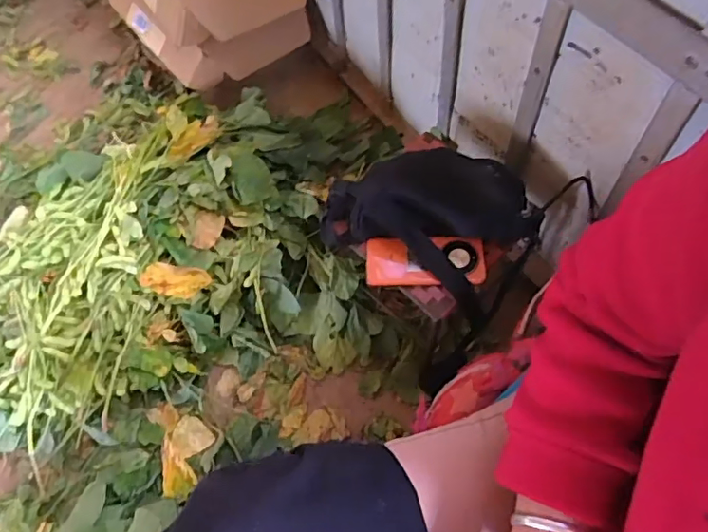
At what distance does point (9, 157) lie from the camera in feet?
3.830

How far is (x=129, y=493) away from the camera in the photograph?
0.821m

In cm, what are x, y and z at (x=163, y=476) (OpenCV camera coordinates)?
(-28.6, 31.6, 81.2)

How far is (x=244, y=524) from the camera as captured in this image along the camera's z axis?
15.04 inches

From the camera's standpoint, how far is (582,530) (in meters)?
0.347

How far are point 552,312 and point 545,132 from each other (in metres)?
0.411

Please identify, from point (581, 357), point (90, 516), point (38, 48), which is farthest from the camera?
point (38, 48)

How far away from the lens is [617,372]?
1.224ft

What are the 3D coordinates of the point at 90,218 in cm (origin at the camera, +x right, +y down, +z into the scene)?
(-42.3, -7.7, 86.9)

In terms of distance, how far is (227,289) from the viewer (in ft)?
2.887

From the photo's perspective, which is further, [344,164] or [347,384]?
[344,164]

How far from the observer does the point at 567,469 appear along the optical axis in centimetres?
35.5

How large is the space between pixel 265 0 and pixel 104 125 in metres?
0.439

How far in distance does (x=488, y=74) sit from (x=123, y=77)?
0.849m

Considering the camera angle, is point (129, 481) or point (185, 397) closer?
point (129, 481)

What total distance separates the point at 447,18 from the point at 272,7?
1.368ft

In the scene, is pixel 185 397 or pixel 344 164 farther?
pixel 344 164

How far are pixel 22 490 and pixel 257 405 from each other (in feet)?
1.198

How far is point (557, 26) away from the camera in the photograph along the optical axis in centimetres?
60.4

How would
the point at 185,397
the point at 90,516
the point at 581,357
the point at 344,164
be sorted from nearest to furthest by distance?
1. the point at 581,357
2. the point at 90,516
3. the point at 185,397
4. the point at 344,164

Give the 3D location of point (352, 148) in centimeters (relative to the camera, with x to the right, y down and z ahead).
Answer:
(-0.3, -23.9, 110.2)

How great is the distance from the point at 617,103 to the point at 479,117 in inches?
10.72

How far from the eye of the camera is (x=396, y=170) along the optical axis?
728 mm
